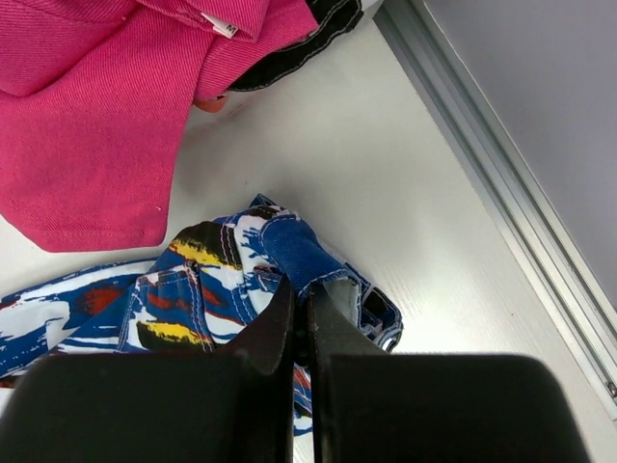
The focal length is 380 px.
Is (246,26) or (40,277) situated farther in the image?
(40,277)

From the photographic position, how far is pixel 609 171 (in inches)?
11.00

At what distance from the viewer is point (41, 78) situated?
0.626 ft

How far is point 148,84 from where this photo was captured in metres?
0.193

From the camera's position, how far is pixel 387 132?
0.350 metres

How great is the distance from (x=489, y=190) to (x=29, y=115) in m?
0.358

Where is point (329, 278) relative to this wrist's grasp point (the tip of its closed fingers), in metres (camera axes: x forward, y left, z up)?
(-0.017, -0.010, 0.005)

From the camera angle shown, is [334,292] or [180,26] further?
[180,26]

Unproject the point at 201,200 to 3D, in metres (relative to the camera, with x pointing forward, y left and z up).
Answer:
(0.364, 0.102, 0.031)

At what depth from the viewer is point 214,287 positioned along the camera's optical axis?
195 millimetres

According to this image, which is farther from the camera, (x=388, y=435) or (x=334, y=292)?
(x=334, y=292)

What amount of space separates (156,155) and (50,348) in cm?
24.3

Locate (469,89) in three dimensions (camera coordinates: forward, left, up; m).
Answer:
(0.372, -0.162, 0.142)

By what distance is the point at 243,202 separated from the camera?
0.360 m

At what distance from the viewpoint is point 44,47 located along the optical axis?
0.179 meters

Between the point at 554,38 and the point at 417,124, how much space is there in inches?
4.62

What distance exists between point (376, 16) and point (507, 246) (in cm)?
25.4

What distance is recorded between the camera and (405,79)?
0.353m

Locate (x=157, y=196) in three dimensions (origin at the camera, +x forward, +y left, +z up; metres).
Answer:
(0.256, 0.102, 0.024)

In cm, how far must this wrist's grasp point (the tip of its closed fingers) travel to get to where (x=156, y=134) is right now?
13.3

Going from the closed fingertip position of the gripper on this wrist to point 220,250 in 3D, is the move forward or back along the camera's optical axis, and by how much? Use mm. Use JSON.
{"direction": "forward", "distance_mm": 39}

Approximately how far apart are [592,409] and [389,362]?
0.390 m

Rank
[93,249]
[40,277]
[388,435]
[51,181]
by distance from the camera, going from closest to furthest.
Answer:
[388,435], [51,181], [93,249], [40,277]

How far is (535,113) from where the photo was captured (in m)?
0.322

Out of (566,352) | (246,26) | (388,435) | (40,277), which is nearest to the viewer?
(388,435)

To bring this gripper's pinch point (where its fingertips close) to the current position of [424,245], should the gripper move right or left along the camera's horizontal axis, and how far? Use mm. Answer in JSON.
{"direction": "right", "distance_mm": 108}

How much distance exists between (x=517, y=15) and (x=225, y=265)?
0.288m
